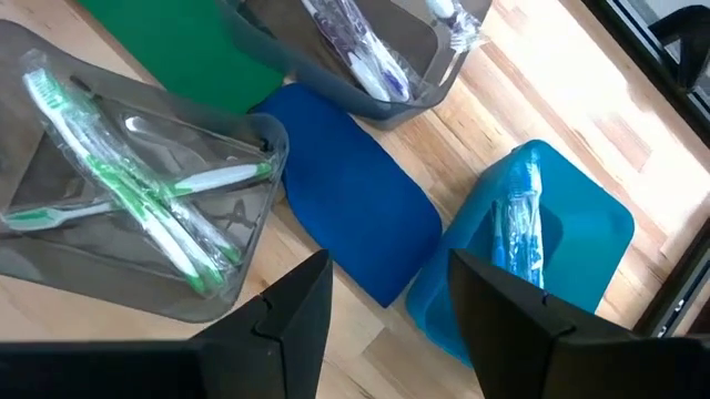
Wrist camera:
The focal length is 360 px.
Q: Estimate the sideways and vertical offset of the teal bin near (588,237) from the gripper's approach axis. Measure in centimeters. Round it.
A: Right 21 cm, then down 10 cm.
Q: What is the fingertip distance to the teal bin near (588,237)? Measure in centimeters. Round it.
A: 31 cm.
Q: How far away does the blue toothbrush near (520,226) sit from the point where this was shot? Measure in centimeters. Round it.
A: 30 cm.
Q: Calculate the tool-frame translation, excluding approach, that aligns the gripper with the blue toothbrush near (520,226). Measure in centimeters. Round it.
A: Right 12 cm, then down 7 cm.
